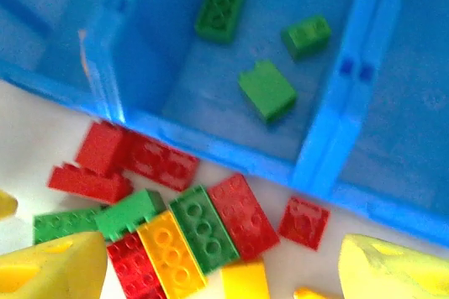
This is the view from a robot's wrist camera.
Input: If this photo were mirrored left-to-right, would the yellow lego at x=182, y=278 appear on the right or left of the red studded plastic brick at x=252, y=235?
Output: Right.
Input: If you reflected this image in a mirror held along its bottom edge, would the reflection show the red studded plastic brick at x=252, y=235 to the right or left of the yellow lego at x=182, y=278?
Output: Right.
